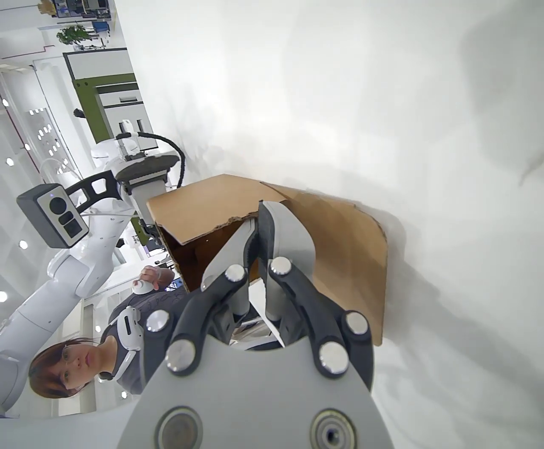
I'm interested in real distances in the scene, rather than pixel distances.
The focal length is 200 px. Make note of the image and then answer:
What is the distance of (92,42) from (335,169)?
275.45 inches

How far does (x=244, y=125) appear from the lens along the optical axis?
142 mm

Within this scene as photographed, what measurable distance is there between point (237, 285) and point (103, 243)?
17.96 inches

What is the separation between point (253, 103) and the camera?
0.12 meters

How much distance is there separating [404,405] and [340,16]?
0.19 metres

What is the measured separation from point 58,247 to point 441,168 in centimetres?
32.2

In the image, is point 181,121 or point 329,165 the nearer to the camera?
point 329,165

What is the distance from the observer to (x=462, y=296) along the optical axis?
0.200 ft

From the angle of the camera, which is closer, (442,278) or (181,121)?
(442,278)

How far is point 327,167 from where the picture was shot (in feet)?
0.30

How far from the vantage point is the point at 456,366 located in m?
0.07

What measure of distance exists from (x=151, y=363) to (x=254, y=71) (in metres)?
0.14

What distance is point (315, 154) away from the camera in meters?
0.10

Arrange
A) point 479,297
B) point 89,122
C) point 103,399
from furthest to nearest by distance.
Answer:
point 103,399
point 89,122
point 479,297

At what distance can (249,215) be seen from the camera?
0.415ft

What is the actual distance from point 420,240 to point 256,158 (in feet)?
0.36

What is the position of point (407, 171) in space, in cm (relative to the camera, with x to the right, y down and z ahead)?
(4.6, -1.4, 6.3)

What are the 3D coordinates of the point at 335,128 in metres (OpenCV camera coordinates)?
(0.029, -0.035, 0.081)

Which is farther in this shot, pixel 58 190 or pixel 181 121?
pixel 181 121

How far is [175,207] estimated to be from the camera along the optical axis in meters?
0.15

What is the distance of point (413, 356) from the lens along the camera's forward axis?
0.285 feet

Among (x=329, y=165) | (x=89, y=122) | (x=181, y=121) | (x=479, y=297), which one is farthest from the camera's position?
(x=89, y=122)

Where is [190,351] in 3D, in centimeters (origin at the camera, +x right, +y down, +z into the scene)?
(-2.1, 3.8, 5.5)
